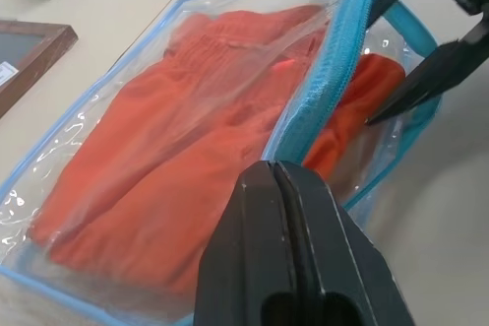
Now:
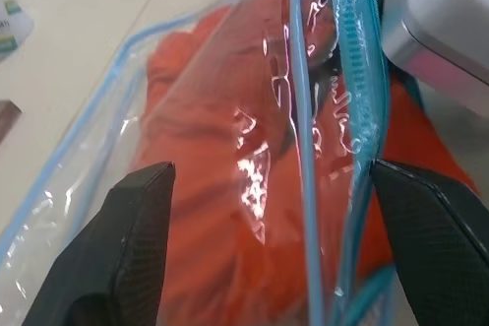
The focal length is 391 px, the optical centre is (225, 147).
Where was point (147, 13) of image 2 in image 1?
out of view
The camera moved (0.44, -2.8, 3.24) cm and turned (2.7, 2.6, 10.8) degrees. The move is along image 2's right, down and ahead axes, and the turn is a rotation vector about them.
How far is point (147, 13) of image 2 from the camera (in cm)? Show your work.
Same point in image 1: out of view, so can't triangulate
Depth by eye ≈ 41.1 cm
